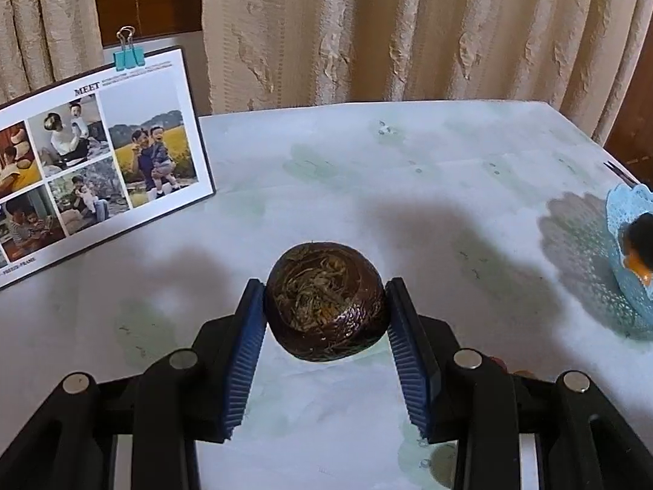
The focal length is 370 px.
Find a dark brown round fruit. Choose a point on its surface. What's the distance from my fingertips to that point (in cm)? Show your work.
Where the fingertips would meet: pixel (325, 290), depth ≈ 13.1 cm
Dark brown round fruit: pixel (325, 299), depth ≈ 10.5 cm
Forward = object depth − fingertip depth = 10.5 − 13.1 = -2.6 cm
Right of the fingertips ≈ 0.0 cm
Down from the fingertips ≈ -0.4 cm
Straight-line distance = √(forward² + right² + down²) = √((-2.6)² + 0.0² + (-0.4)²) = 2.6 cm
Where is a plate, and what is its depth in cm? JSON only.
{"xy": [632, 296], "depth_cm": 23.4}
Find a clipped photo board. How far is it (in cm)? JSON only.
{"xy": [50, 171], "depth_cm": 24.1}
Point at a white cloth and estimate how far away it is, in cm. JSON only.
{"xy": [390, 169], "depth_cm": 39.5}
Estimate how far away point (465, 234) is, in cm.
32.9
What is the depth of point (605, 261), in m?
0.306
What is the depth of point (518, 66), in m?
0.772
